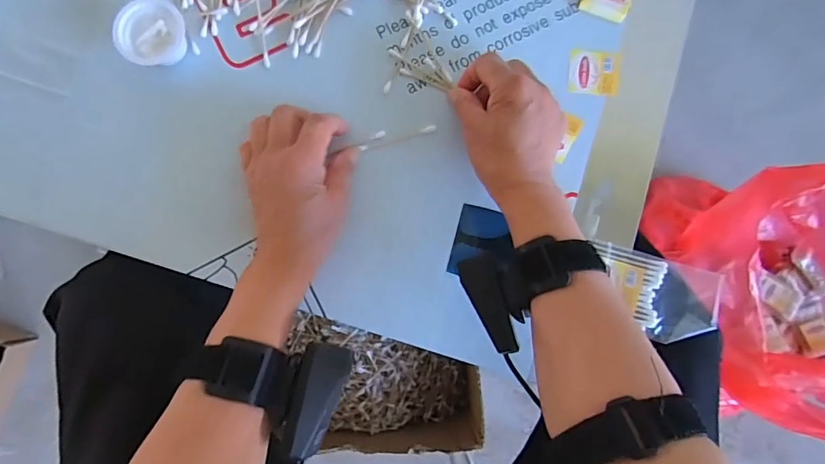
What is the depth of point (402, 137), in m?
0.385
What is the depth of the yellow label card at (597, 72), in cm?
40.2
